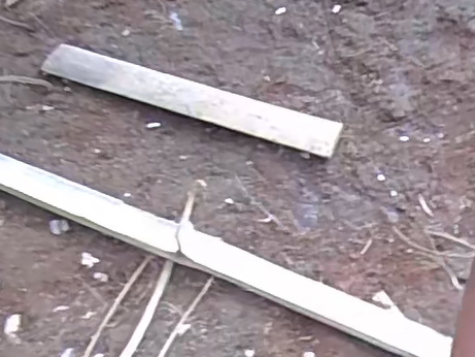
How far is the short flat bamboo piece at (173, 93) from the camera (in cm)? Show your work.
Edges: (46, 57), (338, 142)
Physical size ≈ 33.0 cm
Size in pixels = √((338 − 46)² + (142 − 57)²) = 304 px
Focal length ≈ 640 px
Distance from the camera = focal length × physical size ÷ size in pixels = 640 × 33.0 ÷ 304 = 69.5 cm
